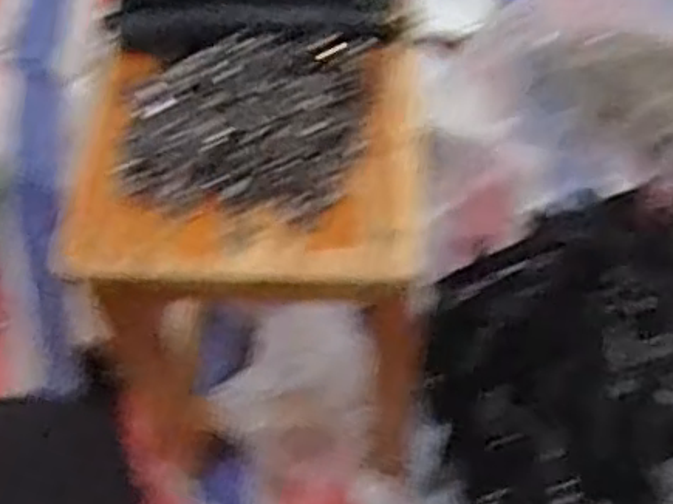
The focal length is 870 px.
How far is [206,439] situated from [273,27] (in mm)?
388

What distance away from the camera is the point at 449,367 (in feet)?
2.892

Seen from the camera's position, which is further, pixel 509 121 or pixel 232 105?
pixel 509 121

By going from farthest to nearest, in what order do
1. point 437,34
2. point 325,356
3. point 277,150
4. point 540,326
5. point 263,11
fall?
point 437,34
point 540,326
point 325,356
point 263,11
point 277,150

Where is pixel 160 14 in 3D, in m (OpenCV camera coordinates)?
(-0.125, -0.168, 0.598)

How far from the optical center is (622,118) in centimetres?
97.1

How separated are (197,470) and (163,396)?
7.3 cm

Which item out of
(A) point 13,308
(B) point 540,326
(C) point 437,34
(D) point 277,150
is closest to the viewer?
(D) point 277,150

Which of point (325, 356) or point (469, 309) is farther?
point (469, 309)

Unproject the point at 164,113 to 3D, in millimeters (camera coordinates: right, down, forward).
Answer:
(-112, -91, 556)

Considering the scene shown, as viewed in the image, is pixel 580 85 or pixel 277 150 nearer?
pixel 277 150

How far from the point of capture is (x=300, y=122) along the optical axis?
56.5cm

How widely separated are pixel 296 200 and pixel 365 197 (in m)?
0.044

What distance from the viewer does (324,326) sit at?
2.406 feet

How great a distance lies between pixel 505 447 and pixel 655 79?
0.444m

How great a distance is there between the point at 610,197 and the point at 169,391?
1.723 feet

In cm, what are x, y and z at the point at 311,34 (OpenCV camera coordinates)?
(-1.8, -15.4, 60.7)

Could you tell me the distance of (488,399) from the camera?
0.835 metres

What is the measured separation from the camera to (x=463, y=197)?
3.163ft

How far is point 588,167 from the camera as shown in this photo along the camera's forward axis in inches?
38.37

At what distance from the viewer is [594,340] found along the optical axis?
0.803 metres

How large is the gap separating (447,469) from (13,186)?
0.574 m

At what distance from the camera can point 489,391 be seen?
840mm
